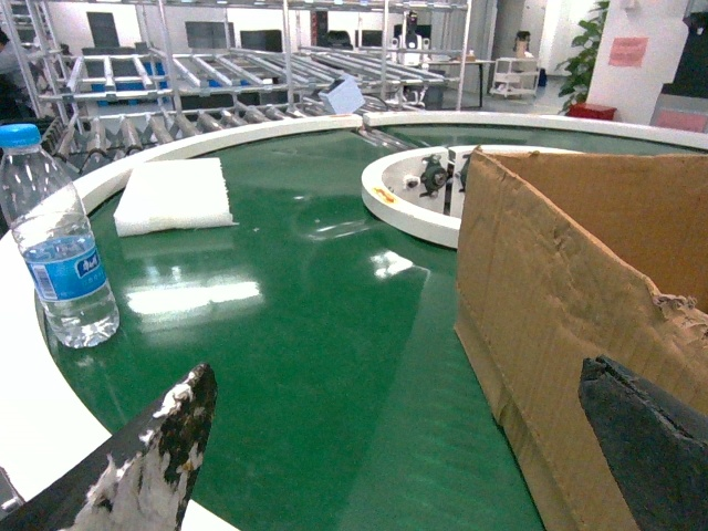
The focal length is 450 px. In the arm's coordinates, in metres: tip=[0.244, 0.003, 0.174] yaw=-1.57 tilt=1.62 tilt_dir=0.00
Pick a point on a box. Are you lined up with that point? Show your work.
Box: pixel (583, 249)
Going straight down, the gripper lands: below the image
Gap right in the image ≈ 0.106 m
Gap up in the image ≈ 0.133 m
Image right, in the arm's axes = (cos(yaw), sin(yaw)) = (cos(-1.57), sin(-1.57)) = (0.001, -1.000)
Image up, in the arm's axes = (-sin(yaw), cos(yaw)) = (1.000, 0.001)
Move = gap right × image right + gap up × image up = 0.106 × (0.001, -1.000) + 0.133 × (1.000, 0.001) = (0.133, -0.106) m
New position = tip + move = (0.244, 0.003) + (0.133, -0.106) = (0.377, -0.103) m
Distance to move = √(0.133² + (-0.106)²) = 0.170 m
Lined up (within 0.02 m)? 0.170 ≥ 0.02, so no
